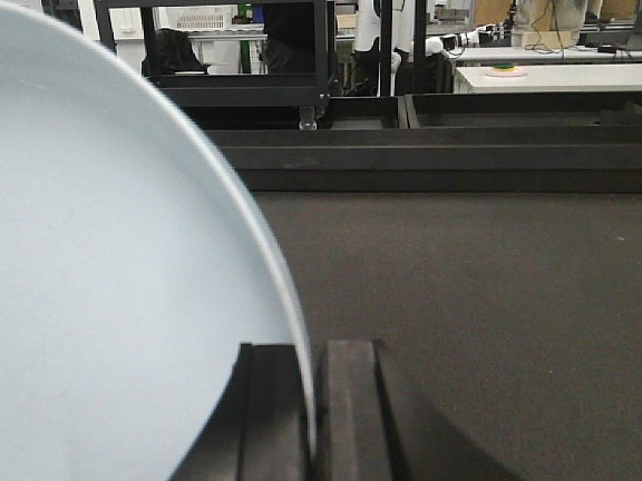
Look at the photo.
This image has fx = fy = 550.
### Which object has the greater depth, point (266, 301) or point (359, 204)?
point (359, 204)

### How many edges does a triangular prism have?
Nine edges

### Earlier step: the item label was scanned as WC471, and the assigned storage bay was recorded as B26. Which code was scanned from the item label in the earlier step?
The code scanned from the item label was WC471.

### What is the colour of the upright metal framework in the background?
The upright metal framework is black.

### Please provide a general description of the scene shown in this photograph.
A large, smooth object with a curved edge fills the left side of the view, next to dark gripper parts at the bottom. Beyond it lies a broad, plain surface bordered by a dark frame. The background resembles a workspace, with tables, black framework and assorted equipment.

